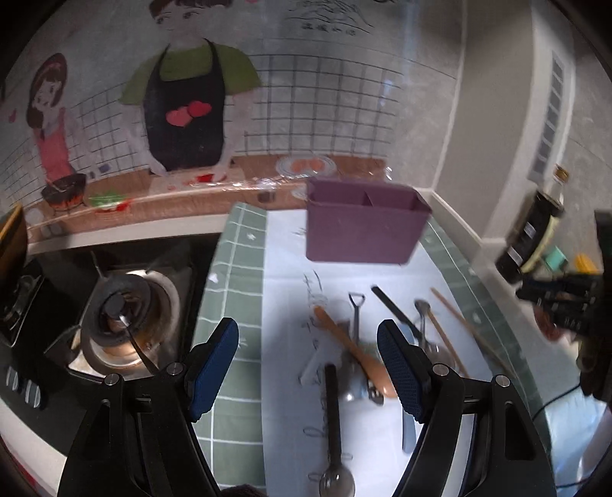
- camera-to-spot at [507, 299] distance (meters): 0.33
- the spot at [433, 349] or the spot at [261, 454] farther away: spot at [433, 349]
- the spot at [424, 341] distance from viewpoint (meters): 0.27
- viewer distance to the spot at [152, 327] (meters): 0.24
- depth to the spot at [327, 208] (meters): 0.30
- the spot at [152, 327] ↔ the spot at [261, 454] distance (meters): 0.20
